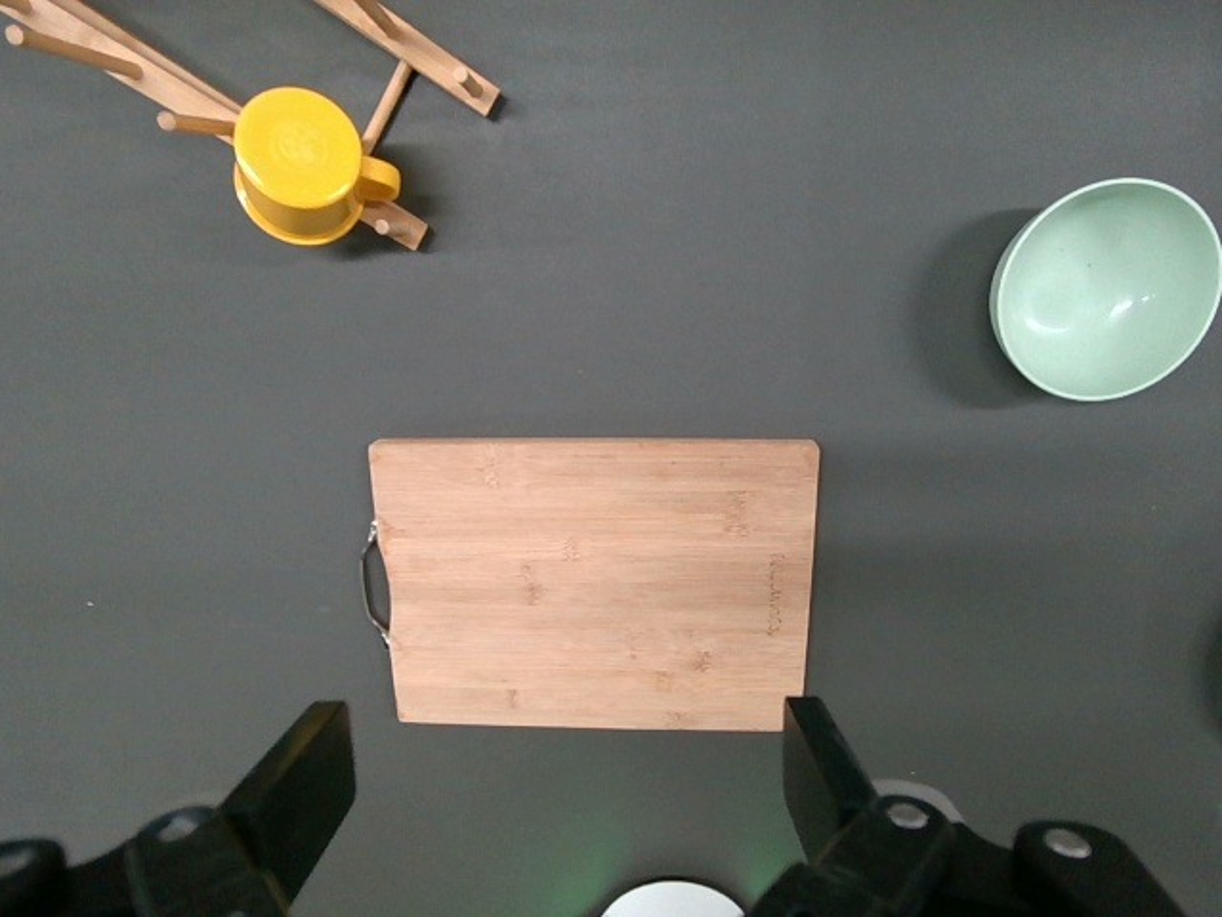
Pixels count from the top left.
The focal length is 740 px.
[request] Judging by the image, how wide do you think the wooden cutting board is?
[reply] 12.9 in.
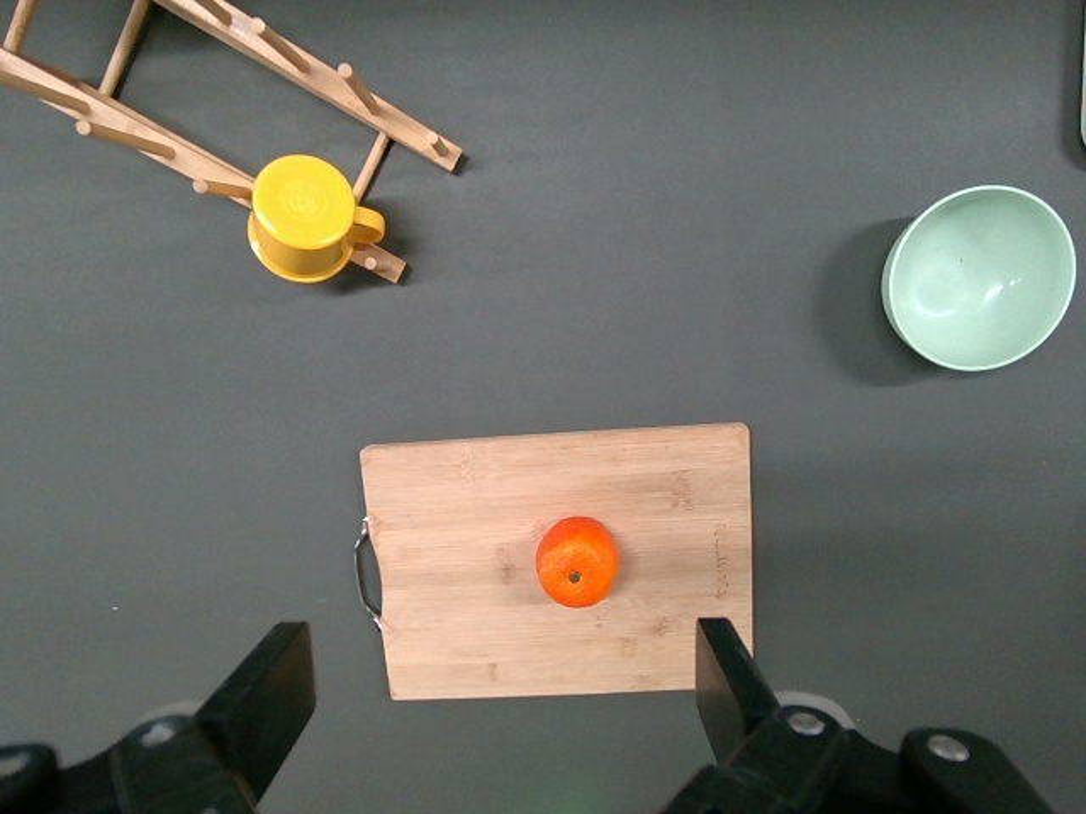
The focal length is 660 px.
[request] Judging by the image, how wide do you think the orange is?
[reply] 2.6 in.
